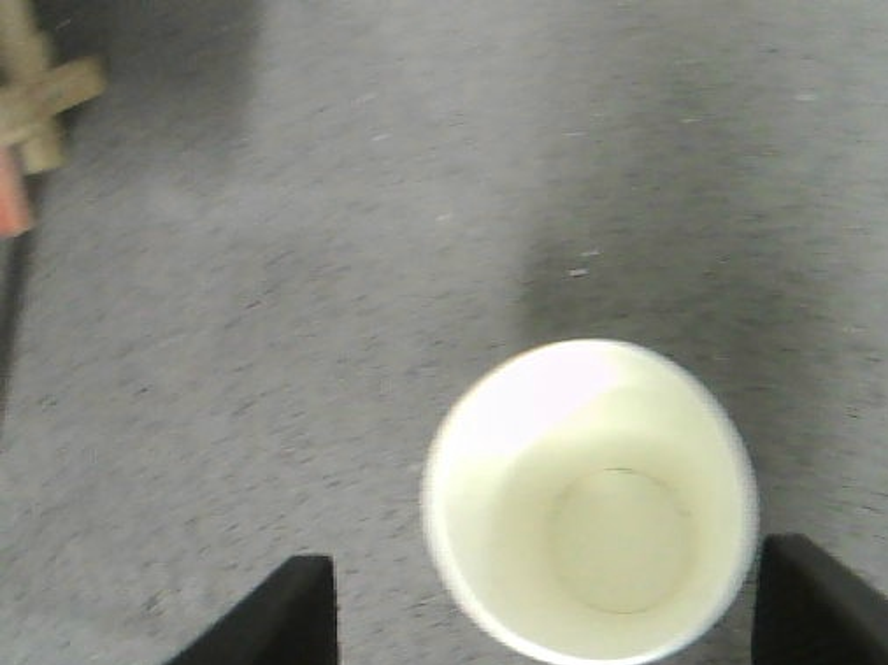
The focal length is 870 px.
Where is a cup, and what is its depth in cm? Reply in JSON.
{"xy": [590, 518], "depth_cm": 36.1}
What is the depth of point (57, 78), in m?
0.442
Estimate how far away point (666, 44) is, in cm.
42.3
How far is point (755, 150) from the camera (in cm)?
39.8
